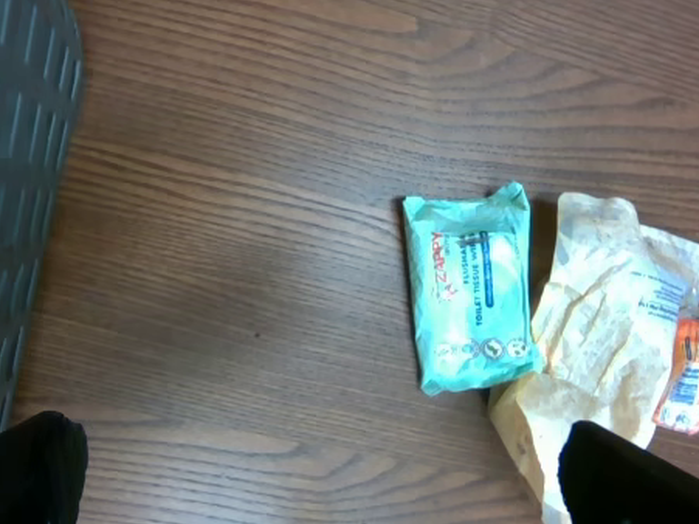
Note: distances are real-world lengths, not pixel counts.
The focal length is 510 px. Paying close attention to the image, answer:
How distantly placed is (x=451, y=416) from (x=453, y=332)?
6.7 cm

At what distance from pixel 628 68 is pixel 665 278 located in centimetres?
14.4

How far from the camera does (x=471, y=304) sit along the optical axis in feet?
1.032

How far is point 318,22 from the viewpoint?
0.310 metres

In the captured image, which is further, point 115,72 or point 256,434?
point 256,434

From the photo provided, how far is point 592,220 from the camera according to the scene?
31.1cm

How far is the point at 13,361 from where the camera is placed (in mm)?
272

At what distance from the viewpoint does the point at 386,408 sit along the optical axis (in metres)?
0.339

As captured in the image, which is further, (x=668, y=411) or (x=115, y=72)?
(x=668, y=411)

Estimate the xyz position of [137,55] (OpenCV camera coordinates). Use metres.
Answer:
(-0.127, -0.124, 0.294)

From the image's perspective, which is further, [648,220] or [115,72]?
[648,220]

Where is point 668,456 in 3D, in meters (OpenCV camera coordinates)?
(0.233, 0.143, 0.379)

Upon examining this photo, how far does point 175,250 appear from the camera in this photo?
307 mm

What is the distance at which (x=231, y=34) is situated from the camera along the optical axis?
30.2cm

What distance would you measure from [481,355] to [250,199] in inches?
6.89

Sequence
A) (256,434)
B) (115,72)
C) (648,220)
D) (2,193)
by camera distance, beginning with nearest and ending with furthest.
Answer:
1. (2,193)
2. (115,72)
3. (256,434)
4. (648,220)

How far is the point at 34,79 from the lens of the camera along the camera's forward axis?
0.209 meters

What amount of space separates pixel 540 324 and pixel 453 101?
153mm

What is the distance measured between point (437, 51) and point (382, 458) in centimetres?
26.9

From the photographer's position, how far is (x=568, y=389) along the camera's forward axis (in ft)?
1.085

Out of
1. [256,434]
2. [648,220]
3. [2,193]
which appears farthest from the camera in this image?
[648,220]

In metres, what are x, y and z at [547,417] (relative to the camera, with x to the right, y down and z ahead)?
(0.120, 0.095, 0.311)

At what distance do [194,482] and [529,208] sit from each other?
0.285m
